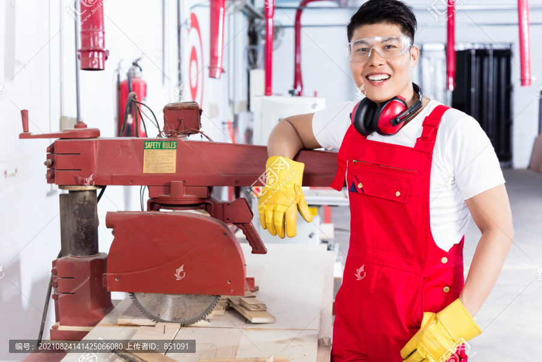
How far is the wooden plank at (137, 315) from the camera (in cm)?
154.1
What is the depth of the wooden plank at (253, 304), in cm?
159.2
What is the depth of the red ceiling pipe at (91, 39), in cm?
180.9
